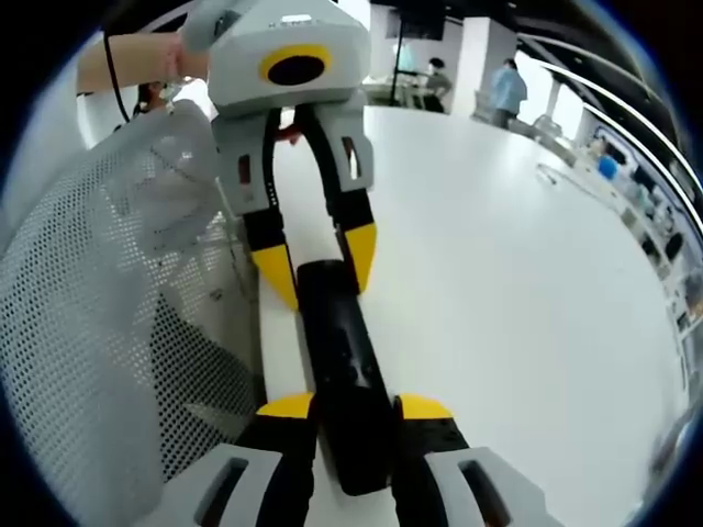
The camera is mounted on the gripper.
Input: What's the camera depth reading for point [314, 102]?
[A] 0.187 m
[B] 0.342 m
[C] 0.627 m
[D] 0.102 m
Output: D
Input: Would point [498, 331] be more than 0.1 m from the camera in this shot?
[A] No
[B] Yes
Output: B
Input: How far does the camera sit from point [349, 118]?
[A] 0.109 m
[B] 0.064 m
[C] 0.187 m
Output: A
